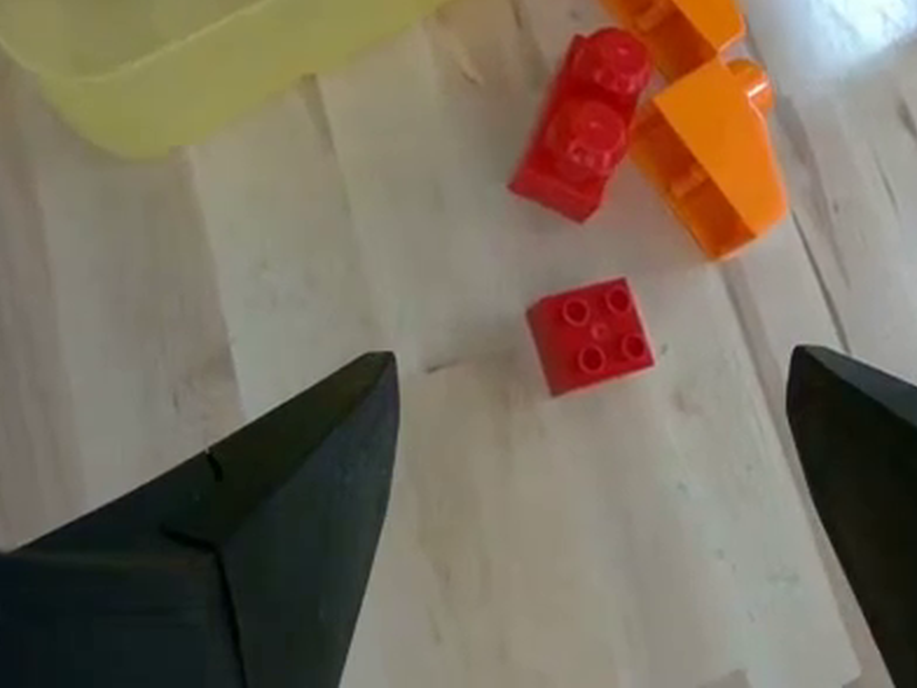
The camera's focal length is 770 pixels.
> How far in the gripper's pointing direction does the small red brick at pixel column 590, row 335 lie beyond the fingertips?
roughly 12.9 centimetres
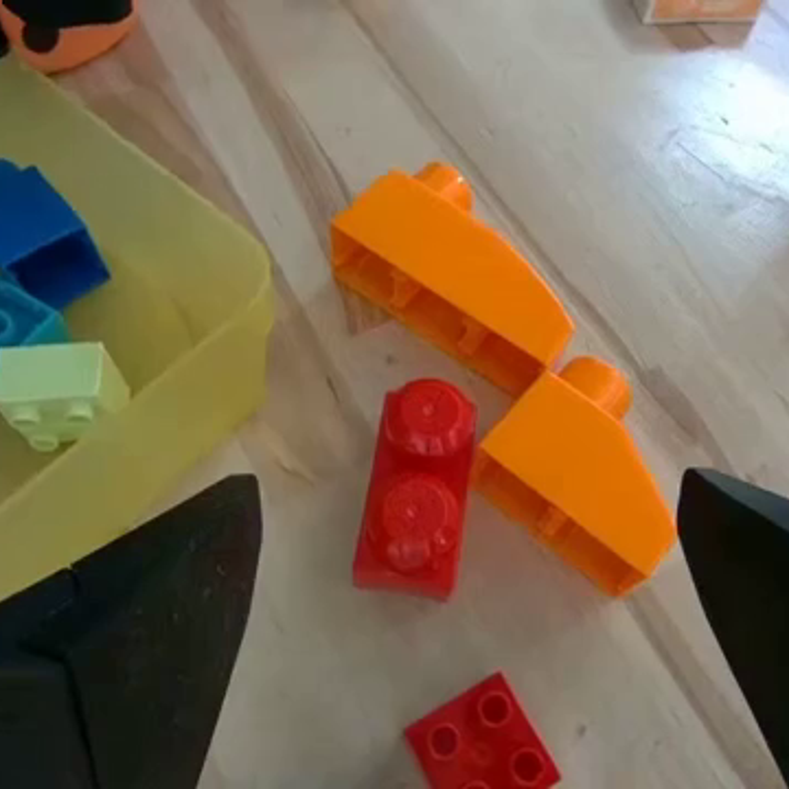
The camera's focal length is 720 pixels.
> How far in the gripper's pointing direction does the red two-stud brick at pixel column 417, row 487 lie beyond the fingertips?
roughly 8.6 centimetres
